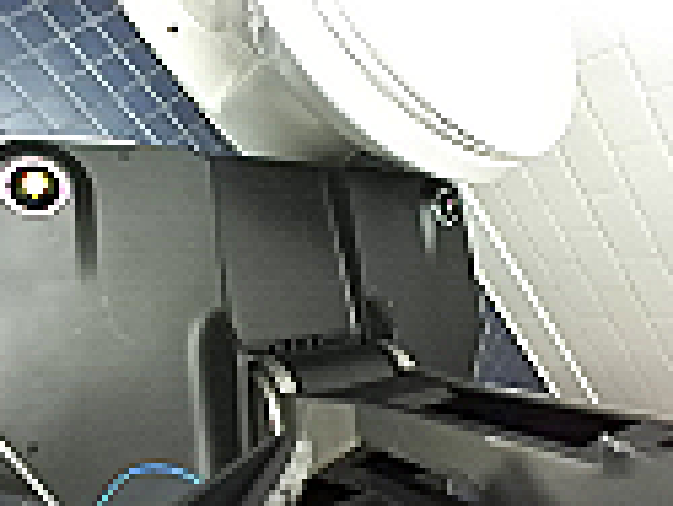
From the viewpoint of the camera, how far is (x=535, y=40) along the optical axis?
0.587 metres

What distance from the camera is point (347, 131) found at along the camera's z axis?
1.870 ft

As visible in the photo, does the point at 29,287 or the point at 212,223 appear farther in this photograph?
the point at 212,223

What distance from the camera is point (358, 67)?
19.12 inches

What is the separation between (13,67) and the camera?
0.721 m

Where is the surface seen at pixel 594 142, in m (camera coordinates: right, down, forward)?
(0.423, -0.181, 0.776)

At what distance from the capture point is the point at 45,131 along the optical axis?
0.732 metres

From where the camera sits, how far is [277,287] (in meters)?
0.595

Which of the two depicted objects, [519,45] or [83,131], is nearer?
[519,45]

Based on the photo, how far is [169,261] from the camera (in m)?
0.504

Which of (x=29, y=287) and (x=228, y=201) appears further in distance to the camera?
(x=228, y=201)

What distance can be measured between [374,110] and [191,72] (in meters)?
0.431

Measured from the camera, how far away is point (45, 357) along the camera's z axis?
1.405 ft

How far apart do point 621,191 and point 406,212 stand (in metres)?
0.397

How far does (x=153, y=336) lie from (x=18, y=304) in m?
0.115

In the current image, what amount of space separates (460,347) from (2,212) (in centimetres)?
56.8

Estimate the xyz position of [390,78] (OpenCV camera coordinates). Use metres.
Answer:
(0.054, -0.175, 0.485)

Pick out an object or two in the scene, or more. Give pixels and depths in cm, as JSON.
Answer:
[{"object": "white toilet", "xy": [449, 67], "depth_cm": 50.7}]
